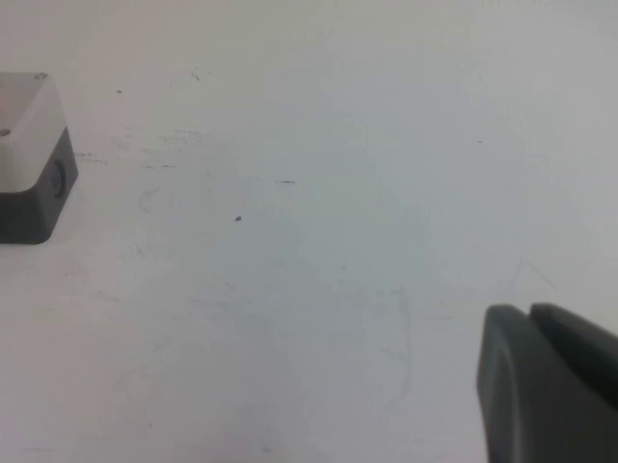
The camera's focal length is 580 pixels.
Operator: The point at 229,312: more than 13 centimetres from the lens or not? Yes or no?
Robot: yes
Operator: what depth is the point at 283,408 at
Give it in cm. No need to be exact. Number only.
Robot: 24
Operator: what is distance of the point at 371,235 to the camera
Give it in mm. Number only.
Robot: 312
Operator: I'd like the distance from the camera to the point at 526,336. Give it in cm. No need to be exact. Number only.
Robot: 9
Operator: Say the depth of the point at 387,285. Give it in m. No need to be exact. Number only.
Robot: 0.29
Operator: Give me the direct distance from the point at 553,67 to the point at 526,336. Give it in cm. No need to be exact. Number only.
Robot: 44
